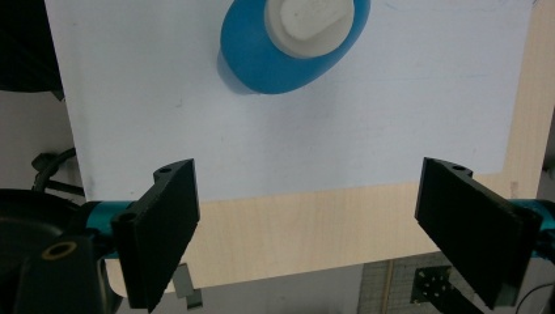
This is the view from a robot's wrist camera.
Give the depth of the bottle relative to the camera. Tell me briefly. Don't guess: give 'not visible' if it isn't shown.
103 millimetres from the camera.
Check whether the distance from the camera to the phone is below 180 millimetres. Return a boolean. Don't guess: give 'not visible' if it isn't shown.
not visible
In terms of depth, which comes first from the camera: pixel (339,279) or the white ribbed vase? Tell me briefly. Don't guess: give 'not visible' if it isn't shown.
not visible
